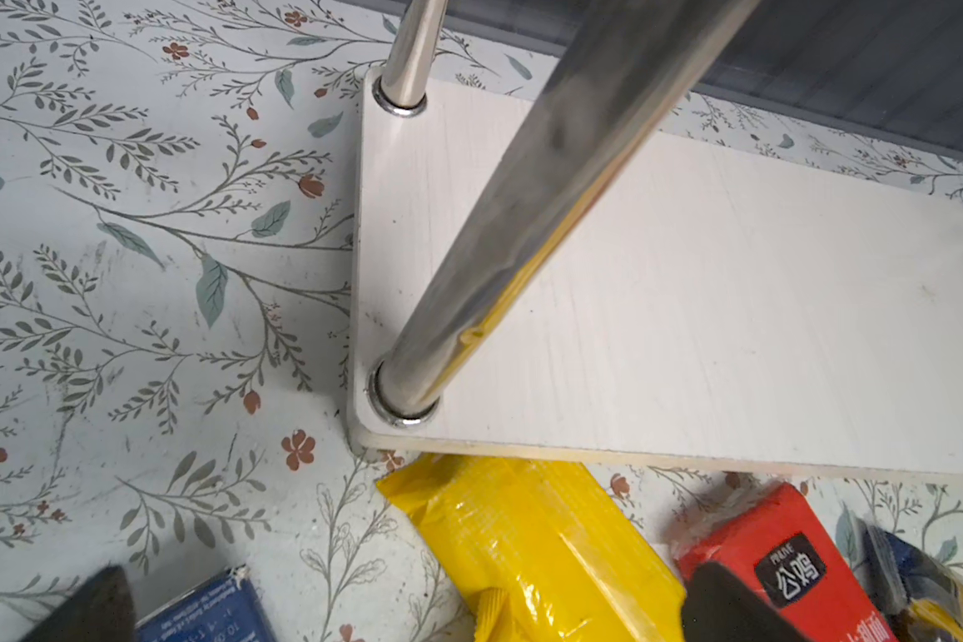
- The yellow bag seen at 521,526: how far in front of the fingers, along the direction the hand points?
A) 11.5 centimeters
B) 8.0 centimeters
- A
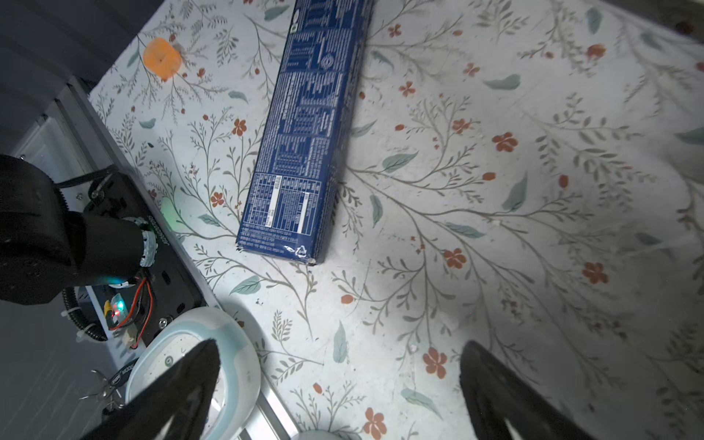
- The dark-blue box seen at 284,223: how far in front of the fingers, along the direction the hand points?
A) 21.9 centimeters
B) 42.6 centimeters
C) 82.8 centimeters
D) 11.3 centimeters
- D
